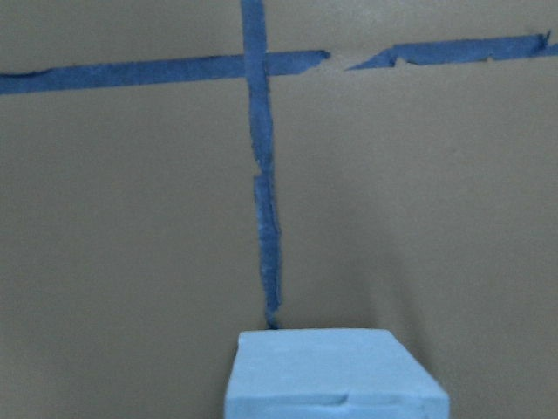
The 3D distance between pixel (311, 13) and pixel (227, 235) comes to 106 mm.
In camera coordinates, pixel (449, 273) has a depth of 183 mm.
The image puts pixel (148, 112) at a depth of 179 mm.
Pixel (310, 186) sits 181 mm from the camera.
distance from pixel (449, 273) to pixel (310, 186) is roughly 74 mm
